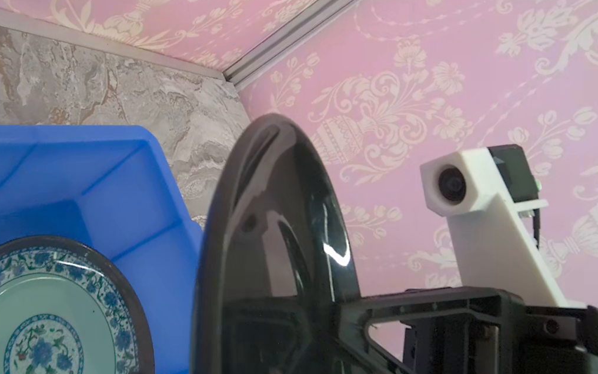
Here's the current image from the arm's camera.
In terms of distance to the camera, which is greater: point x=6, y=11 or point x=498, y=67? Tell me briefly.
Point x=498, y=67 is deeper.
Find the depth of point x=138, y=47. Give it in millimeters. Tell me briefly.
Its depth is about 529 millimeters.
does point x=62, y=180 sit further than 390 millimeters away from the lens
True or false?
false
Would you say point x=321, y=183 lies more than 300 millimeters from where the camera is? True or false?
false
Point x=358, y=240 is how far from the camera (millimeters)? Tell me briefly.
It's about 761 millimeters away.
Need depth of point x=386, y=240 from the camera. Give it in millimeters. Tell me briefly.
It's 748 millimeters away.
